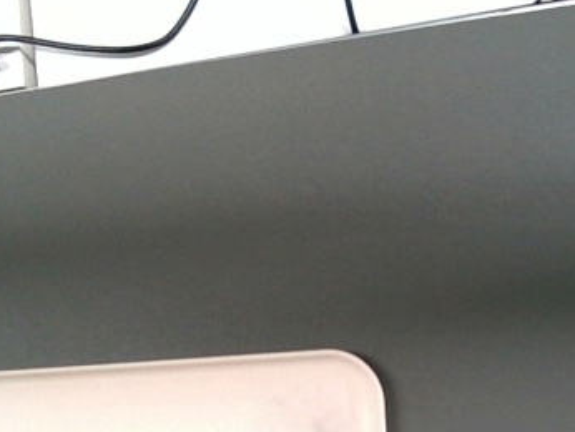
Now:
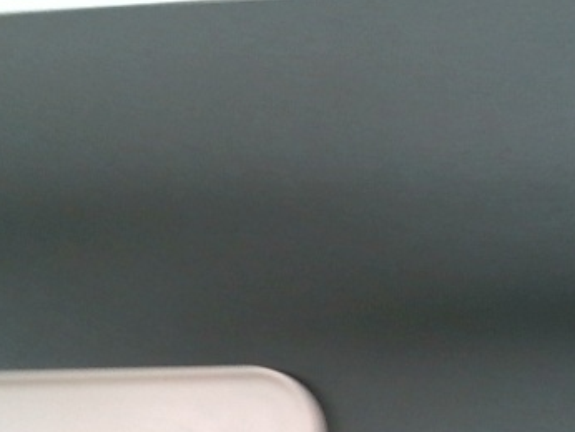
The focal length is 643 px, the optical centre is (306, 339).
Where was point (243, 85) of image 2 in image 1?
[308, 117]
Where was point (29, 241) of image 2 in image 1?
[146, 258]
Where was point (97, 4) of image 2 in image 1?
[187, 60]
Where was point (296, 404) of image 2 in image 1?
[364, 379]
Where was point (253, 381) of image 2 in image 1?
[330, 361]
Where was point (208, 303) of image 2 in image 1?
[289, 300]
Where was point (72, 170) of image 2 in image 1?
[175, 198]
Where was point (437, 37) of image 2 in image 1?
[472, 60]
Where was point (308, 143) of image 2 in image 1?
[364, 162]
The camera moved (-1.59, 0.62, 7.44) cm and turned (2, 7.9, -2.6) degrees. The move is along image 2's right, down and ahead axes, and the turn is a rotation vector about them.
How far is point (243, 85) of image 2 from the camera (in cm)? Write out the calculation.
In image 1: (308, 117)
Lens distortion: small
Without the rotation = (308, 117) rotated by (-2, -7.9, 2.6) degrees = (229, 138)
Disparity in y = 138 - 85 = 53 px
Pixels from centre = 138 - 339 = -201 px
Depth = (focal length · move down - pixels from centre · move ahead) / disparity = (643 · 0.62 - (-201) · 7.44) / 53 = (398.66 - (-1495.44)) / 53 = 1894.1 / 53 = 35.7 cm
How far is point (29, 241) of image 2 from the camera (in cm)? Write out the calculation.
In image 1: (146, 258)
Lens distortion: small
Without the rotation = (146, 258) rotated by (-2, -7.9, 2.6) degrees = (52, 268)
Disparity in y = 268 - 241 = 27 px
Pixels from centre = 268 - 339 = -71 px
Depth = (focal length · move down - pixels from centre · move ahead) / disparity = (643 · 0.62 - (-71) · 7.44) / 27 = (398.66 - (-528.24)) / 27 = 926.9 / 27 = 34.3 cm
